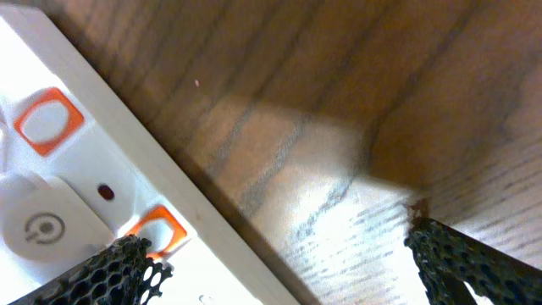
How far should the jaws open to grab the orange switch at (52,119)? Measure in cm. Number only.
2.0
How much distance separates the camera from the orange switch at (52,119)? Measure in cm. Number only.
9.3
